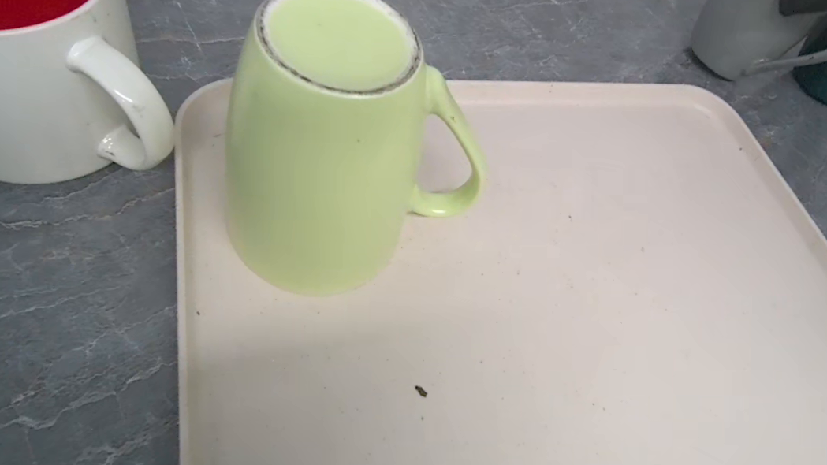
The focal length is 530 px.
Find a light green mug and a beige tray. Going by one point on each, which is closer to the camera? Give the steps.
Light green mug: at (319, 166), depth ≈ 18.7 cm
Beige tray: at (590, 363), depth ≈ 26.2 cm
Depths: 18.7 < 26.2
Answer: light green mug
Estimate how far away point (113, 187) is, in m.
0.248
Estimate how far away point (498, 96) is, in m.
0.347
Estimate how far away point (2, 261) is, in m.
0.217
